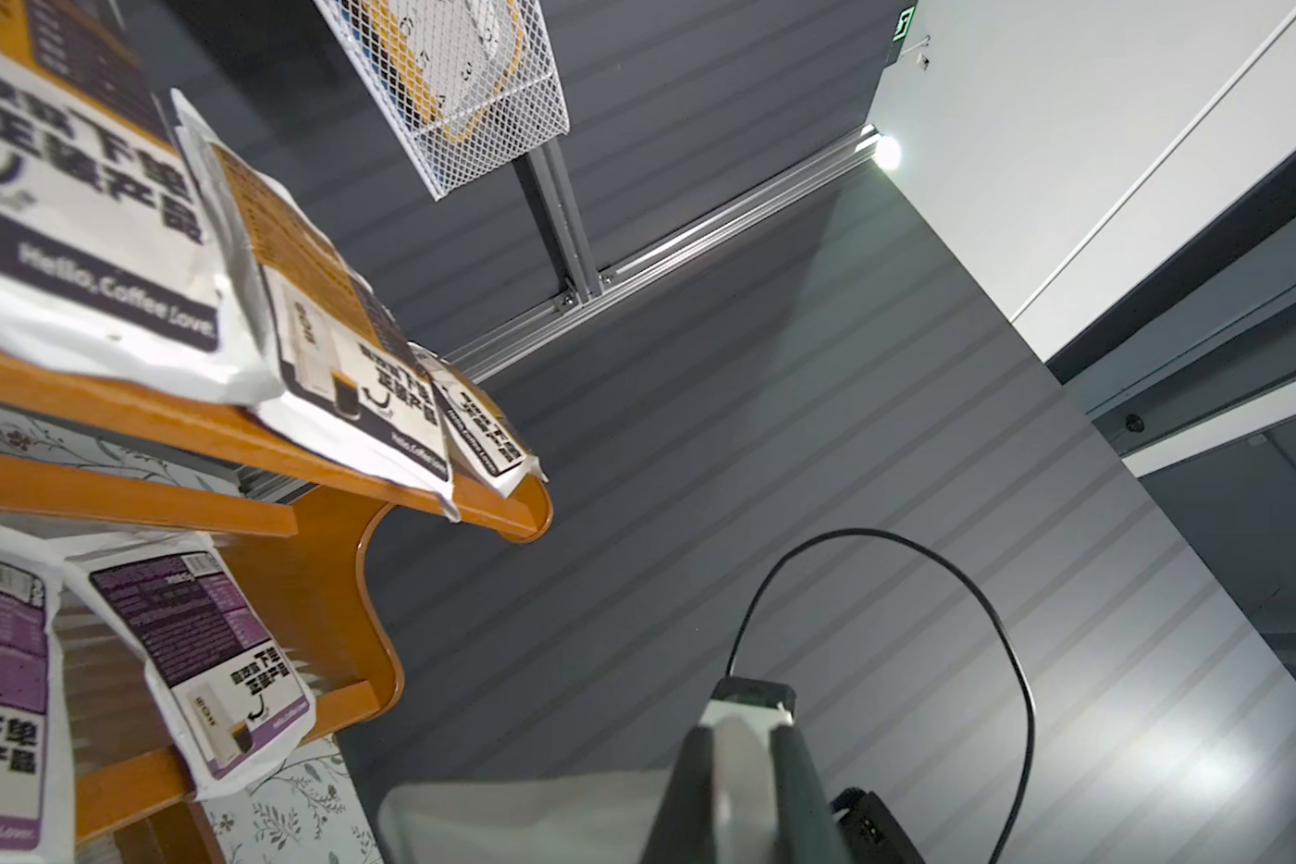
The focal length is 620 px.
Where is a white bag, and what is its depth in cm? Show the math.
Position in the image: (226, 688)
Endpoints: (125, 533), (271, 774)
Apparent size = sqrt((271 - 125)**2 + (774 - 533)**2) = 282 px
Physical size ~ 12.1 cm
Depth = focal length * physical size / apparent size = 620 * 12.1 / 282 = 26.6 cm
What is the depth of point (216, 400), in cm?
11.0
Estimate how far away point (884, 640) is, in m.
0.741
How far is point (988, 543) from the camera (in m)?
0.778
